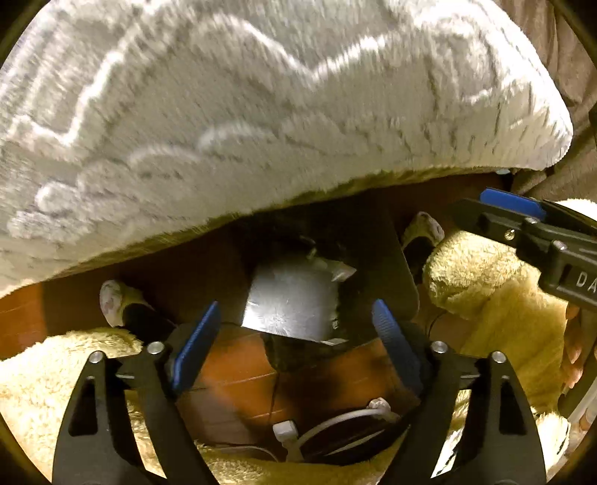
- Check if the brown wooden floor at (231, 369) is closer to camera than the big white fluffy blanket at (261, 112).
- no
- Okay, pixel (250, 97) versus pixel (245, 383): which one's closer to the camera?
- pixel (250, 97)
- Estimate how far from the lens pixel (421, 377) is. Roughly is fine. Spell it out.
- sixty-one millimetres
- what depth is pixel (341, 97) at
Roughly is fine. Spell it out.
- eighty-three millimetres
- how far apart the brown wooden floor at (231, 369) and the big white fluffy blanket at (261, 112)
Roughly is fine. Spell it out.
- four hundred fifty-eight millimetres
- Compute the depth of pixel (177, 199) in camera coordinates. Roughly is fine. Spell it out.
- ninety-nine millimetres
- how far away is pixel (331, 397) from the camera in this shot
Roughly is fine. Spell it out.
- three hundred ninety-two millimetres
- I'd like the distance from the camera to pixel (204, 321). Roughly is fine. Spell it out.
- ninety-one millimetres
